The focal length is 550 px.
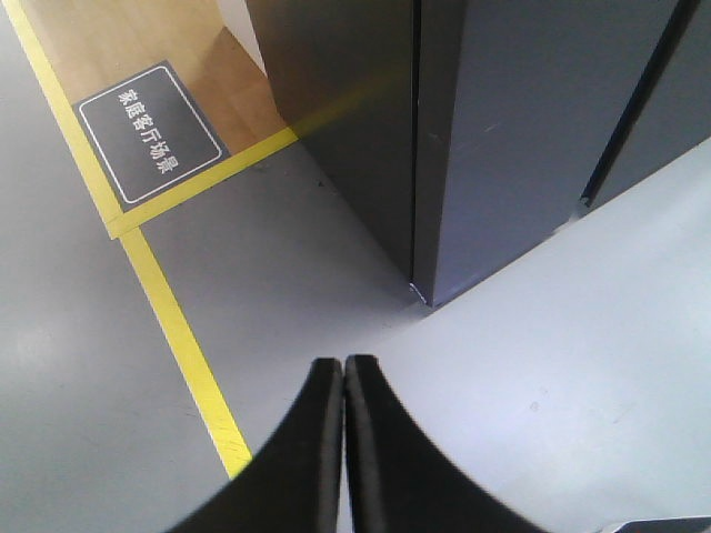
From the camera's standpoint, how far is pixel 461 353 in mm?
1106

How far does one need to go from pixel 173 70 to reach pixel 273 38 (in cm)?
64.0

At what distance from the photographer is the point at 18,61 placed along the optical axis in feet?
5.55

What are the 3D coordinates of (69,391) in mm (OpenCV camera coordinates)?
(-597, 318, 1202)

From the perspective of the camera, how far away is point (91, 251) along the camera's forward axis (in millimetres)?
1349

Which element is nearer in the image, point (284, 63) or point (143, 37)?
point (284, 63)

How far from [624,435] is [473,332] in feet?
1.06

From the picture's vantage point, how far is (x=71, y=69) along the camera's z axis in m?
1.64

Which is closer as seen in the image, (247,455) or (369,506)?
(369,506)

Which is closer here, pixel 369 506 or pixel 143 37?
pixel 369 506

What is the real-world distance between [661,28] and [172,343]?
106.7cm

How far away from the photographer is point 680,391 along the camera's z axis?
101.7 cm

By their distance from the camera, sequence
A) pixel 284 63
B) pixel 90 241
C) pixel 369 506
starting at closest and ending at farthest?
pixel 369 506
pixel 284 63
pixel 90 241

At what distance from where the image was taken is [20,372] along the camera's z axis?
1.24m

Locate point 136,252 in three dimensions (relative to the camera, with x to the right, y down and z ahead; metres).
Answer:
(-0.499, 0.014, 1.327)

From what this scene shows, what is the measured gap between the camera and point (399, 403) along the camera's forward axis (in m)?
0.09

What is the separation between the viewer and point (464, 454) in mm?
1030

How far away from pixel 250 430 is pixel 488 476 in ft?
1.54

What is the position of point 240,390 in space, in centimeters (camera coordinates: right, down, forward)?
(-21.0, 30.1, 114.0)

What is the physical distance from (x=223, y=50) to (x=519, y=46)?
46.29 inches

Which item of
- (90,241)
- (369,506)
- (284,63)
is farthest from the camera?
(90,241)

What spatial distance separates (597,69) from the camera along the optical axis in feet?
2.33

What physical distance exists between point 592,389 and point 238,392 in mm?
704
